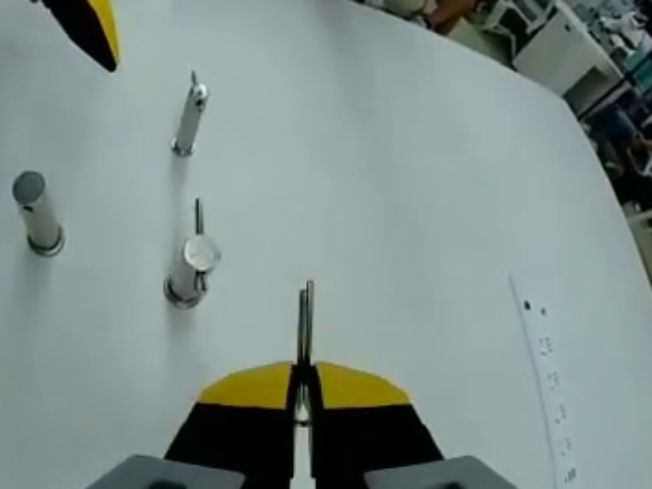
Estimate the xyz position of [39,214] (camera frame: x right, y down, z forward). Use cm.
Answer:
(-14.8, -1.1, 16.6)

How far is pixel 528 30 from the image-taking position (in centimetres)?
271.3

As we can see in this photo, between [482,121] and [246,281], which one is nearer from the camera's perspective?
[246,281]

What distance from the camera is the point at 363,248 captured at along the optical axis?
0.327 metres

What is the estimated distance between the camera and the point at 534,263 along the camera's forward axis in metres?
0.449

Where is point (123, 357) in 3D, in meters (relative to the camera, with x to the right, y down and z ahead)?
(-0.118, 0.071, 0.207)

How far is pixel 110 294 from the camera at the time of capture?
217 millimetres

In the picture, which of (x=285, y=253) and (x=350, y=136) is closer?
(x=285, y=253)

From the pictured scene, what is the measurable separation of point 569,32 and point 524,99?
2760 mm

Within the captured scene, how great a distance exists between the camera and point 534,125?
0.644 metres

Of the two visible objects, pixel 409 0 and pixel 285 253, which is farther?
pixel 409 0

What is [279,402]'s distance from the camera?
91 mm

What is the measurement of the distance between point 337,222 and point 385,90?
21.5 cm

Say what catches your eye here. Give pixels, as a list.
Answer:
- cotter pin (307, 341)

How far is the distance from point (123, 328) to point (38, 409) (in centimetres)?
7.7

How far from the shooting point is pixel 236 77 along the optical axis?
1.119ft

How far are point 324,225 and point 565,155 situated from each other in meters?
0.619

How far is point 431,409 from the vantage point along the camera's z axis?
29.3cm
